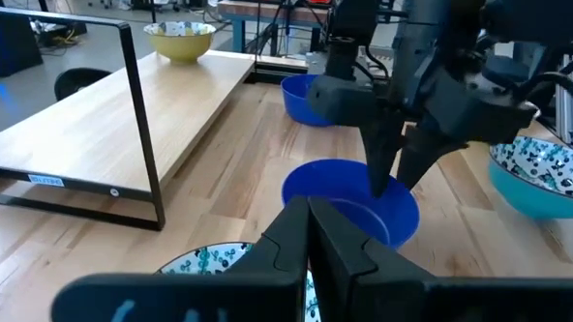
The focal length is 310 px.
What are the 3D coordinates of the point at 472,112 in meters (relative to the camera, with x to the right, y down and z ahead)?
(0.126, -0.033, 0.211)

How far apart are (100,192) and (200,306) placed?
28.4 cm

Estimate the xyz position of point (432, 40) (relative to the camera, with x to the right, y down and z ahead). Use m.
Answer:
(0.111, -0.092, 0.238)

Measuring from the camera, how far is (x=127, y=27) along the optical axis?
7.59 inches

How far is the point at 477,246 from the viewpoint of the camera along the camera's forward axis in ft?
1.002

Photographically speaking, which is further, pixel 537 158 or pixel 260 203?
pixel 537 158

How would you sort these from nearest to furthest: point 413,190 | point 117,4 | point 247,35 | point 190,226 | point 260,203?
point 190,226, point 260,203, point 413,190, point 247,35, point 117,4

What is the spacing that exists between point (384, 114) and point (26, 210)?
344mm

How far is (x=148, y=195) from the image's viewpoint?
0.882 feet

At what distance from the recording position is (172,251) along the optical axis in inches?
10.64

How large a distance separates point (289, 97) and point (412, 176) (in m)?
0.239

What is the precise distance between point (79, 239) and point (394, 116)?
292mm

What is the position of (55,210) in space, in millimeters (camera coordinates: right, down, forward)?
(-224, 48, 299)

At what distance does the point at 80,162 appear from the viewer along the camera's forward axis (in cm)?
29.2

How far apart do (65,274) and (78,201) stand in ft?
0.295

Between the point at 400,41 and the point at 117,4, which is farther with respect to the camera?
the point at 117,4

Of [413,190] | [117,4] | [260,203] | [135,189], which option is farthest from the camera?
[117,4]

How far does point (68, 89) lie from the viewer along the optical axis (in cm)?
49.5

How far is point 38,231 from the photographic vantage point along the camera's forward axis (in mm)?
277

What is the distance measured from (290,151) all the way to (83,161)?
9.34 inches

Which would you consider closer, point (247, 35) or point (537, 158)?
point (537, 158)

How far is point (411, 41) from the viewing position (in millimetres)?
252

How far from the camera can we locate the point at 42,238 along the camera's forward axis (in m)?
0.271
